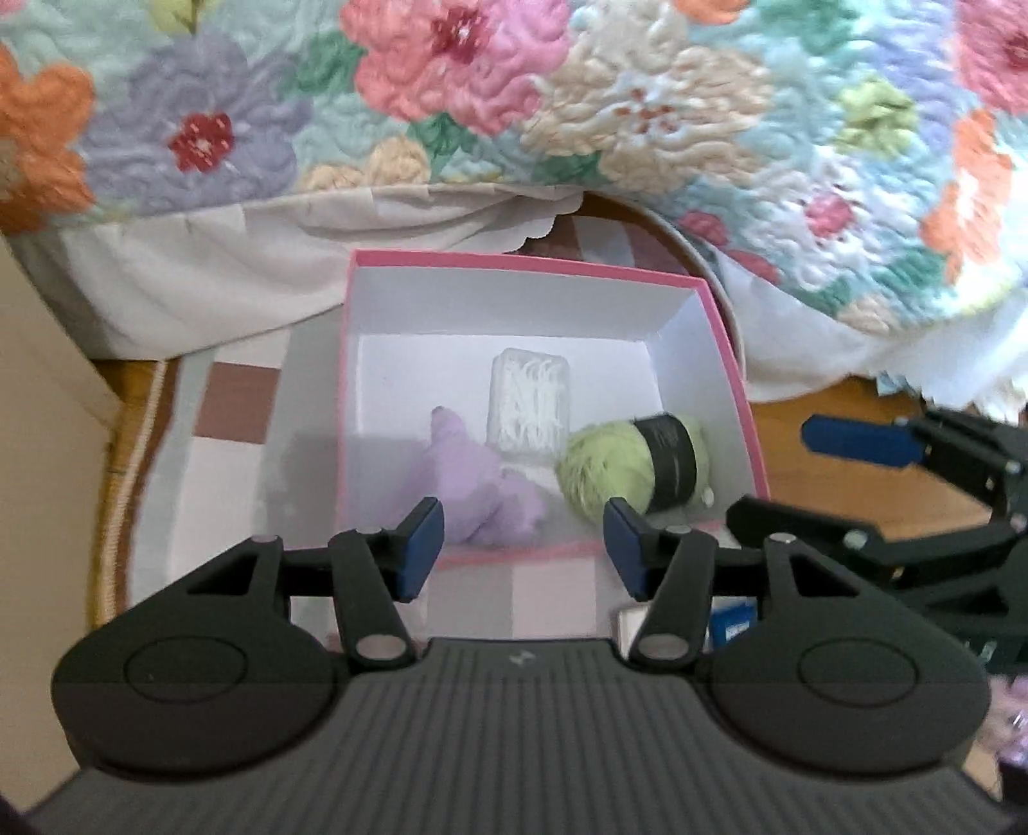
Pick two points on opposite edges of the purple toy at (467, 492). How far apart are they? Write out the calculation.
Real span: about 9.6 cm
Opposite edges: (424, 453), (526, 545)
Apparent span = sqrt((526 - 424)^2 + (545 - 453)^2) = 137 px
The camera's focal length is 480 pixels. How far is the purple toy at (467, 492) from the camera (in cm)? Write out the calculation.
Depth = focal length * real span / apparent span = 480 * 9.6 / 137 = 33.6 cm
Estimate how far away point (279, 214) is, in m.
0.301
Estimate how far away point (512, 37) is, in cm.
22.7
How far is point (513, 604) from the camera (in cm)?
32.3
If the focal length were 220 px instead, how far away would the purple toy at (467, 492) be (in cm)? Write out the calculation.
Depth = focal length * real span / apparent span = 220 * 9.6 / 137 = 15.4 cm
